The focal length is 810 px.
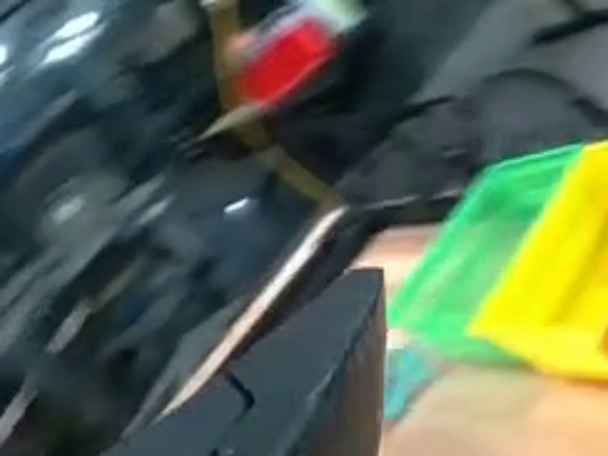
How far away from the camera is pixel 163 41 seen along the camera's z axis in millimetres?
3467

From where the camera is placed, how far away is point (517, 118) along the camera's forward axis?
1.844m

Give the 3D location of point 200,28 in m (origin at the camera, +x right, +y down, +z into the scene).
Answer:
(-0.427, -0.855, 3.502)

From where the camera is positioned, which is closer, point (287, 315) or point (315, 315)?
point (315, 315)

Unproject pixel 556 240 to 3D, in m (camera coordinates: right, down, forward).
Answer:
(0.157, 0.008, 0.484)

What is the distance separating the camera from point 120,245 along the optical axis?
136.25 inches

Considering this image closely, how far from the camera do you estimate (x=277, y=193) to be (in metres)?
3.659

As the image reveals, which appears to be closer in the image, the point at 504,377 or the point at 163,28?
the point at 504,377

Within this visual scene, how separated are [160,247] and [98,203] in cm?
30.8

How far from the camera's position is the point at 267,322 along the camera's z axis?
89.4cm

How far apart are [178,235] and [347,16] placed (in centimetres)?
126.9

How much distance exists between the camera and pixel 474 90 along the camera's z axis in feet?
11.735

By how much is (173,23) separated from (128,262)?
3.314 feet

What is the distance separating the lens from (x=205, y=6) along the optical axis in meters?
3.499

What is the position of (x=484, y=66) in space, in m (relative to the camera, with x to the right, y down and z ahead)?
(0.860, -0.769, 3.712)

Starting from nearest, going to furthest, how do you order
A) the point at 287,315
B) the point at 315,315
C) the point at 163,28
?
the point at 315,315 < the point at 287,315 < the point at 163,28

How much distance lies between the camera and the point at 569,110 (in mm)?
1902

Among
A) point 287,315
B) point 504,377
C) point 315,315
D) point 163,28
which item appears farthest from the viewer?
point 163,28

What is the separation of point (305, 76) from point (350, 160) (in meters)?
0.912

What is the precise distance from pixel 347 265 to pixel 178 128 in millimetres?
2739

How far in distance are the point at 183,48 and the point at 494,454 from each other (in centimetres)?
321.3

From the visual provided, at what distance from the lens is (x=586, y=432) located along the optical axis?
0.417 meters
